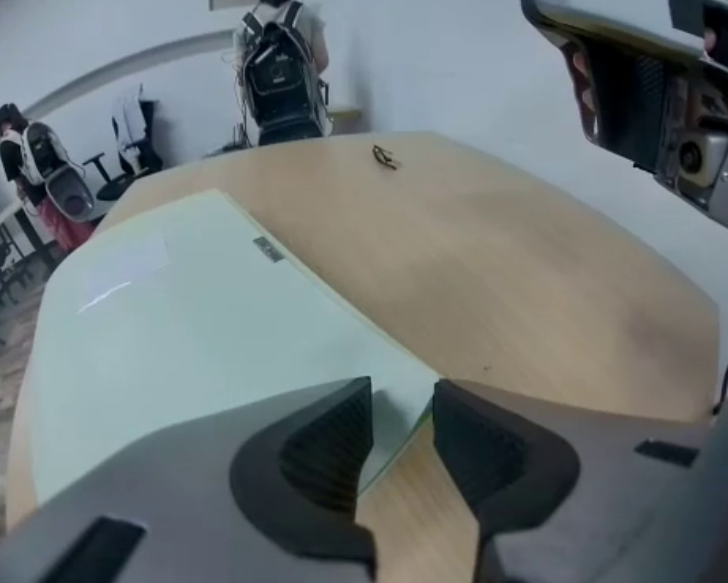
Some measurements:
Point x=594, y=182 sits 0.38 meters from the camera.
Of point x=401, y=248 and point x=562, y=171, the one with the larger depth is point x=562, y=171.
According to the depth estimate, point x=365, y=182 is 0.43 meters from the camera.
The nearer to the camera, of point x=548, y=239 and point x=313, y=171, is point x=548, y=239.
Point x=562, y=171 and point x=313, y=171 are 0.63 meters apart.
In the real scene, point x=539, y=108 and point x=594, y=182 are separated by 0.26 meters, point to point.
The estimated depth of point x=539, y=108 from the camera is 0.42 meters.
